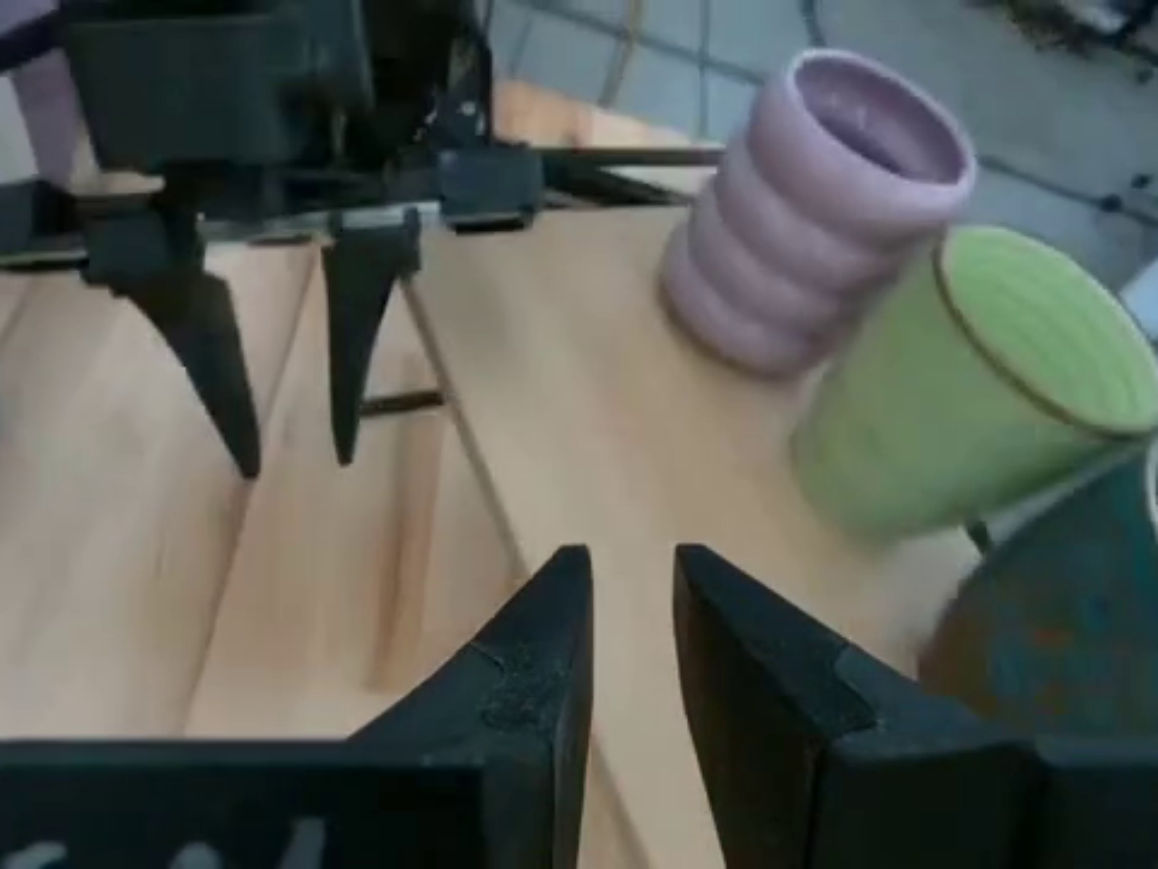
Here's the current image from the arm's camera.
Q1. Looking at the picture, what's the actual width of the green mug located at column 992, row 382? Answer in cm. Just the number.
A1. 7.8

Q2. the green mug located at column 992, row 382 or the purple ribbed mug located at column 843, row 184 nearer to camera
A2. green mug

